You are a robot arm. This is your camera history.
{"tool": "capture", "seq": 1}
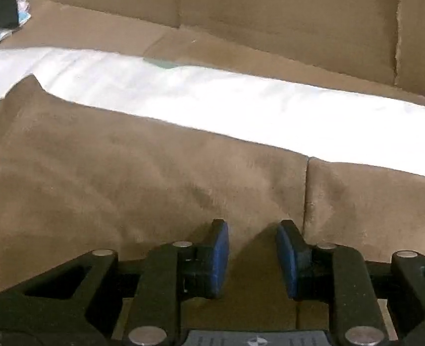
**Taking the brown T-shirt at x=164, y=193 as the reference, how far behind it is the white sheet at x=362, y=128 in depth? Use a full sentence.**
With the brown T-shirt at x=164, y=193 set to zero depth, the white sheet at x=362, y=128 sits at 3cm.

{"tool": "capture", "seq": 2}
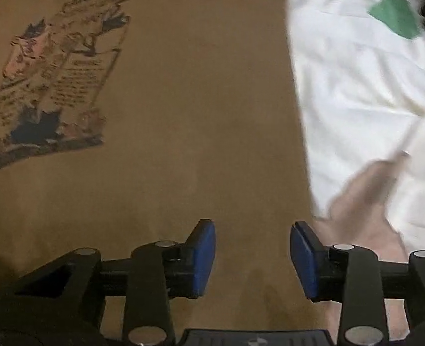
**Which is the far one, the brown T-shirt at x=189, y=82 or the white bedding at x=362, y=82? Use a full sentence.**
Between the brown T-shirt at x=189, y=82 and the white bedding at x=362, y=82, the greater distance from the camera belongs to the brown T-shirt.

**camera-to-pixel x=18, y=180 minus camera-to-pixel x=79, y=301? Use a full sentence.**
The depth gap between pixel x=79, y=301 and the farther pixel x=18, y=180 is 26cm.

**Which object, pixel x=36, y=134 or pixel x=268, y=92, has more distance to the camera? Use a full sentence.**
Comparing pixel x=36, y=134 with pixel x=268, y=92, the object at greater depth is pixel x=36, y=134.

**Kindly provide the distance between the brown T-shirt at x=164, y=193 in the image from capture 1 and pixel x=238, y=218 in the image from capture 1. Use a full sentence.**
The real-world distance between the brown T-shirt at x=164, y=193 in the image from capture 1 and pixel x=238, y=218 in the image from capture 1 is approximately 4cm.

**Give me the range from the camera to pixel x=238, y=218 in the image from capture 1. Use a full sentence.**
In camera coordinates, pixel x=238, y=218 in the image from capture 1 has a depth of 16cm.

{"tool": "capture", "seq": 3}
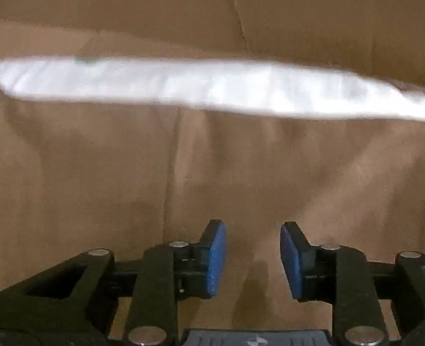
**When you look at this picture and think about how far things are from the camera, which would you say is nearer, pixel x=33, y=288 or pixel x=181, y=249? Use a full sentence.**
Of pixel x=181, y=249 and pixel x=33, y=288, the one nearer the lens is pixel x=33, y=288.

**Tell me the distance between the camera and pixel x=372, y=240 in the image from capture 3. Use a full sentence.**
Pixel x=372, y=240 in the image from capture 3 appears at a camera distance of 19cm.

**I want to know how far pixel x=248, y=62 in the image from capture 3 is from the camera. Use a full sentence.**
From where the picture was taken, pixel x=248, y=62 in the image from capture 3 is about 29cm away.

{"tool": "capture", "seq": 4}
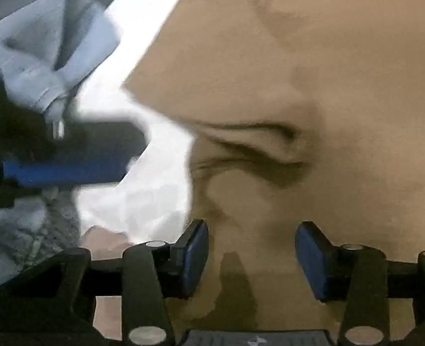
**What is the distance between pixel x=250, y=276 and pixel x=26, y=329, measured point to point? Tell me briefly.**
Going straight from pixel x=250, y=276 to pixel x=26, y=329 covers 13cm.

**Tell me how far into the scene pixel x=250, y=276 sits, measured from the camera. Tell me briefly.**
Pixel x=250, y=276 lies at roughly 18cm from the camera.

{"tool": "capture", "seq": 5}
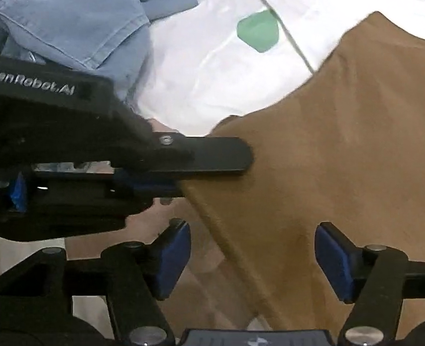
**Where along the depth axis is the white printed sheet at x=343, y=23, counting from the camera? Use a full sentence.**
The white printed sheet at x=343, y=23 lies at roughly 37cm from the camera.

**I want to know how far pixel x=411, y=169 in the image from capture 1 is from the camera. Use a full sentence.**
The depth of pixel x=411, y=169 in the image from capture 1 is 18cm.

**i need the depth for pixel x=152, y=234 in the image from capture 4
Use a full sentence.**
Pixel x=152, y=234 in the image from capture 4 sits 23cm from the camera.

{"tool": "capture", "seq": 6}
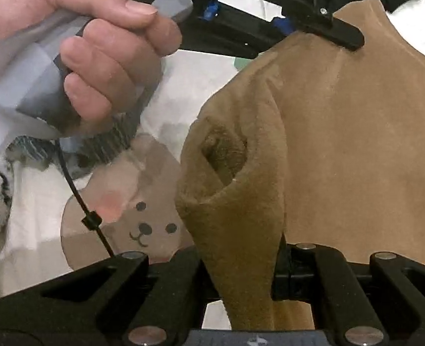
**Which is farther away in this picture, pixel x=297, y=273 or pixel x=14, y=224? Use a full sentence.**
Checking pixel x=297, y=273 against pixel x=14, y=224, the farther from the camera turns out to be pixel x=14, y=224.

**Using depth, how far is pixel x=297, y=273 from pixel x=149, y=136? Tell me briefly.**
The 3D distance between pixel x=297, y=273 and pixel x=149, y=136 comes to 36cm.

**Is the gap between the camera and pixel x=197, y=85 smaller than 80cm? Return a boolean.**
true

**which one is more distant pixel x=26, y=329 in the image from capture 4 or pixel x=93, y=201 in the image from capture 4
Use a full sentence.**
Looking at pixel x=26, y=329 in the image from capture 4 and pixel x=93, y=201 in the image from capture 4, the one further back is pixel x=93, y=201 in the image from capture 4.

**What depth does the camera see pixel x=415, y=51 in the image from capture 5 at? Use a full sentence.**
From the lens, pixel x=415, y=51 in the image from capture 5 is about 31cm away.

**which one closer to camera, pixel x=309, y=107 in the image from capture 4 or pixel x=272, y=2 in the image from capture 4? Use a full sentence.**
In the depth comparison of pixel x=309, y=107 in the image from capture 4 and pixel x=272, y=2 in the image from capture 4, the closer one is pixel x=309, y=107 in the image from capture 4.

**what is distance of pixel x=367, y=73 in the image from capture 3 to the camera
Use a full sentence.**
Pixel x=367, y=73 in the image from capture 3 appears at a camera distance of 26cm.

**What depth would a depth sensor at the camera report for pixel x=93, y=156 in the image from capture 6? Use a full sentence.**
Relative to the camera, pixel x=93, y=156 in the image from capture 6 sits at a depth of 42cm.

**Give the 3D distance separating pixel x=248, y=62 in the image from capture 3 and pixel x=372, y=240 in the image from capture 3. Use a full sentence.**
The actual distance between pixel x=248, y=62 in the image from capture 3 and pixel x=372, y=240 in the image from capture 3 is close to 18cm.

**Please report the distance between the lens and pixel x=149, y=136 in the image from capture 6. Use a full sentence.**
The depth of pixel x=149, y=136 in the image from capture 6 is 43cm.

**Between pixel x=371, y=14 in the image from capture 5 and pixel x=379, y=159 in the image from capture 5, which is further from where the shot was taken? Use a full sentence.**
Of pixel x=379, y=159 in the image from capture 5 and pixel x=371, y=14 in the image from capture 5, the one farther from the camera is pixel x=371, y=14 in the image from capture 5.

